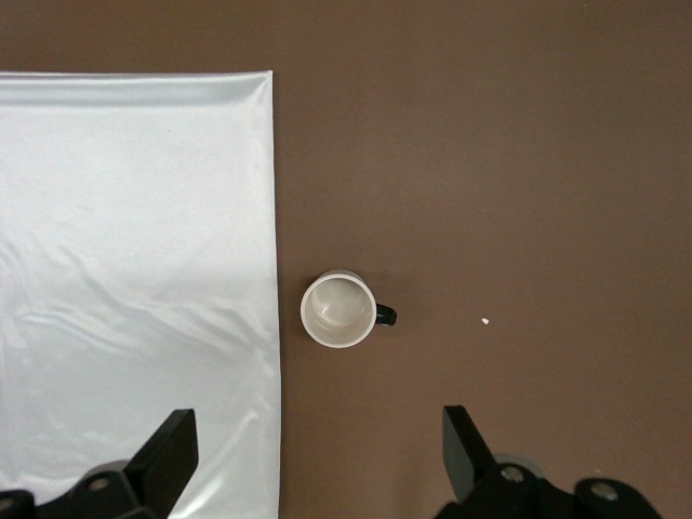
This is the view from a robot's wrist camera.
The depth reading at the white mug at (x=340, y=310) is 61.1 cm.
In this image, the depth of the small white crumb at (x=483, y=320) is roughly 61.2 cm.
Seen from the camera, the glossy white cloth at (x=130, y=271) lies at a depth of 60.6 cm.
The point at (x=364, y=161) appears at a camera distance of 59.0 cm.
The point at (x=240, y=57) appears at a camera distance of 57.6 cm.
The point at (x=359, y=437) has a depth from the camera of 63.2 cm.
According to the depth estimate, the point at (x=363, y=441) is 63.3 cm from the camera.
